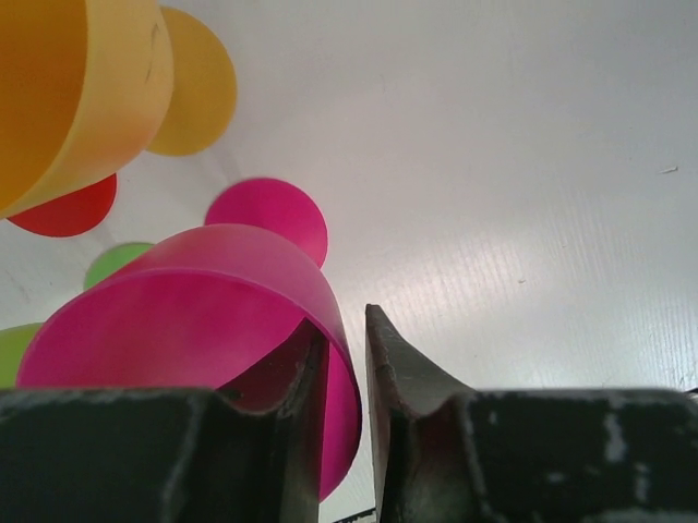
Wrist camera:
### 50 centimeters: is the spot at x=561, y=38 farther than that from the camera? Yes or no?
No.

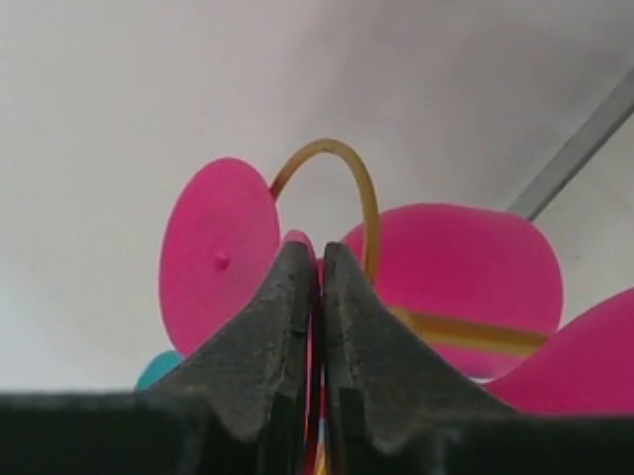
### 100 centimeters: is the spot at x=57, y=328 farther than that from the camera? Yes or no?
No.

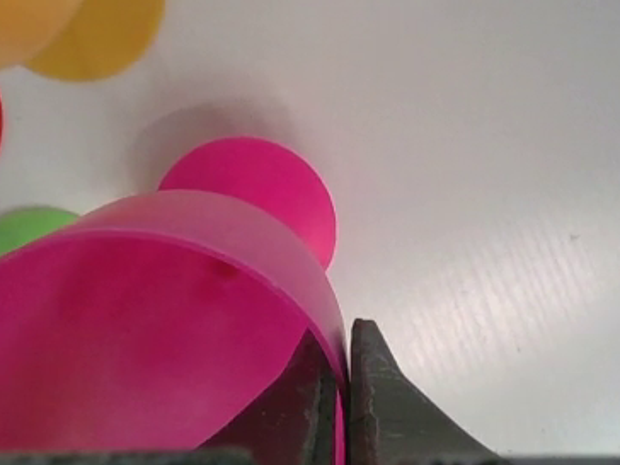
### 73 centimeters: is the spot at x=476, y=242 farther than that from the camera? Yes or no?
No.

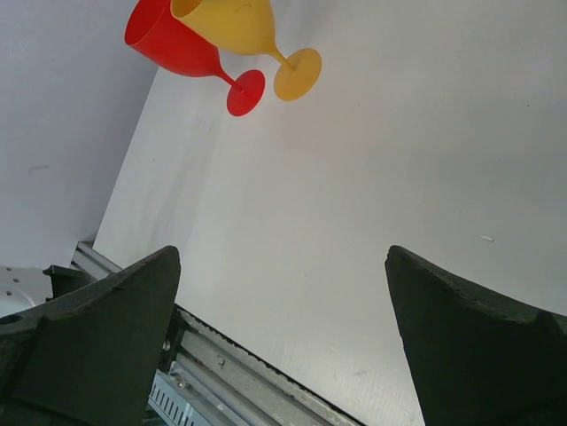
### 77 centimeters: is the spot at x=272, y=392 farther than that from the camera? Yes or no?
No.

